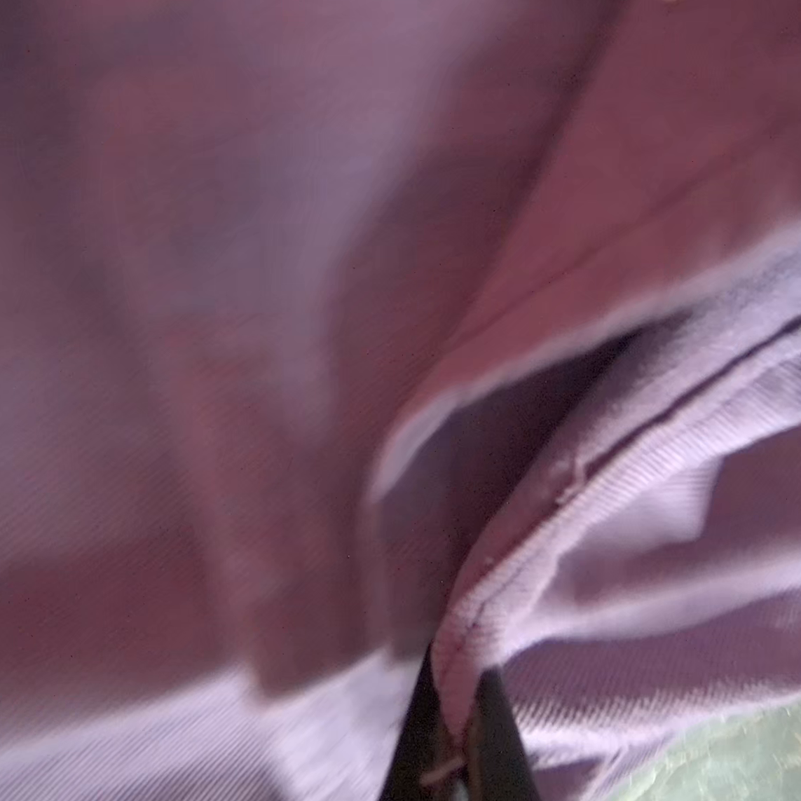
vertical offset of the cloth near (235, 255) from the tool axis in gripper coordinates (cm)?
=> It's 7.2 cm up.
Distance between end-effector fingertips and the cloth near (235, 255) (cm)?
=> About 8.2 cm from the cloth near (235, 255).
